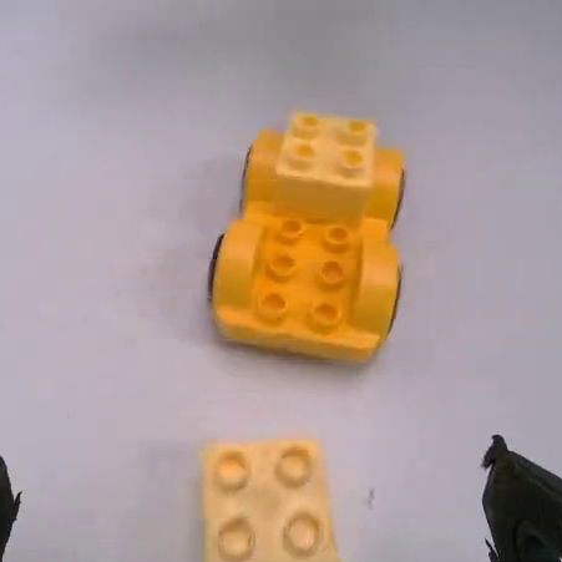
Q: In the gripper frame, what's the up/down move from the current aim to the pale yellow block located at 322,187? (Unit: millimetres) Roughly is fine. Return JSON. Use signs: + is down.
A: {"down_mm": -36}
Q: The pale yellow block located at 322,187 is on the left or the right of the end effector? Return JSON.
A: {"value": "right"}
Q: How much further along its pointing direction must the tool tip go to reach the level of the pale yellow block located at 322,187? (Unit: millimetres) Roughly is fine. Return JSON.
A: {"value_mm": 91}
